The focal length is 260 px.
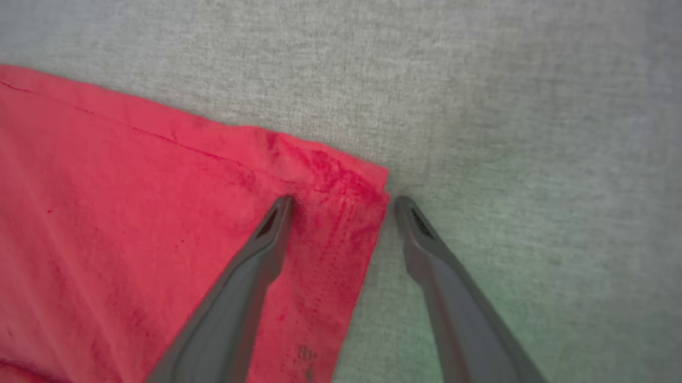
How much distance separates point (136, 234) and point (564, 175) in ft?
0.550

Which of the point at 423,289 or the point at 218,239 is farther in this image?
the point at 218,239

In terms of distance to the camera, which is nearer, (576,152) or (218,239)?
(576,152)

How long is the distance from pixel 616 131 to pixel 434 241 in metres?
0.071

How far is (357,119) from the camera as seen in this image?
3.72 inches

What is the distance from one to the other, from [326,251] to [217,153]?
5.9 cm

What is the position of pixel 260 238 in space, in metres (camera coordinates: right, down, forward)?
(-0.025, 0.016, 0.083)

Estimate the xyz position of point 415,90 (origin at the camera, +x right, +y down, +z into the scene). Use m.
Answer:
(0.027, -0.035, 0.091)

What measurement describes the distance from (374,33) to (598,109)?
0.080 m

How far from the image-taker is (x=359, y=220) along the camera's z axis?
95mm

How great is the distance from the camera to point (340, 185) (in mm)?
95

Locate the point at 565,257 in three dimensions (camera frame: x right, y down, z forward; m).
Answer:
(0.075, 0.023, 0.084)

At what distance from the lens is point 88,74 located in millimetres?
118

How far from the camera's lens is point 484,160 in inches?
3.45

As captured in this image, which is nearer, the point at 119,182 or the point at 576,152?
the point at 576,152

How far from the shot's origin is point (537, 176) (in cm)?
8.5

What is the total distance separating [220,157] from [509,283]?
0.116 meters

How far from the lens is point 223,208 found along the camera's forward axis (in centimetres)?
10.4

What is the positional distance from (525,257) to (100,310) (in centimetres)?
17.9

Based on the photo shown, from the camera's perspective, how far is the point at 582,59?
83mm

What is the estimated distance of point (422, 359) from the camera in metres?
0.093
